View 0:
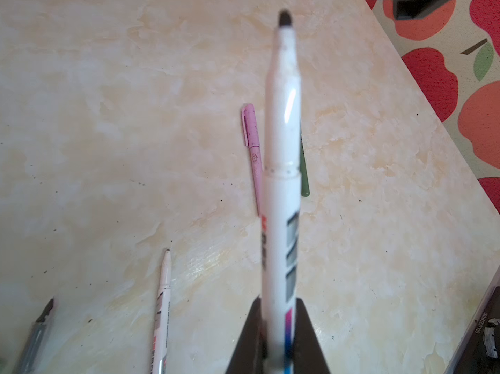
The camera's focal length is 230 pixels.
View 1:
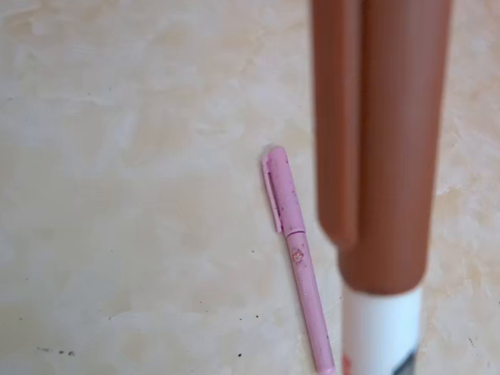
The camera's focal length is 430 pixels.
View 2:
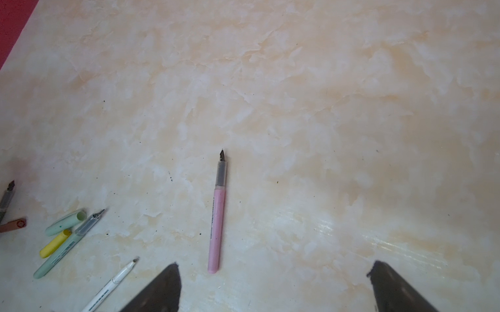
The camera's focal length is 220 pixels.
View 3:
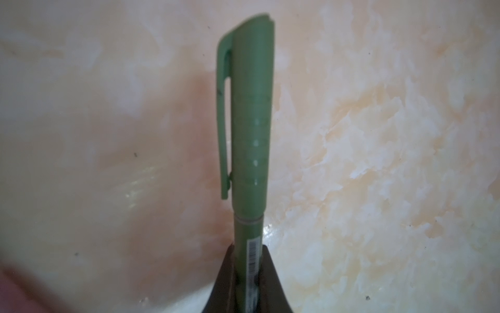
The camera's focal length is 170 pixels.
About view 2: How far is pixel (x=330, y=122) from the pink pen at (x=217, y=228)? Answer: 16.2 cm
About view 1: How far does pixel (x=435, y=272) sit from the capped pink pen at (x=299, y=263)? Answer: 10.7 cm
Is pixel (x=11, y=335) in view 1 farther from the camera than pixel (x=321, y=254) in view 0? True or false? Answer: false
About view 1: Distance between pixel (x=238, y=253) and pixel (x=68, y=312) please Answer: 8.4 cm
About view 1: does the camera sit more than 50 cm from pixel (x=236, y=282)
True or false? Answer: false
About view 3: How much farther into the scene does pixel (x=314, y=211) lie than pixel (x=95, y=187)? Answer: 3.8 cm
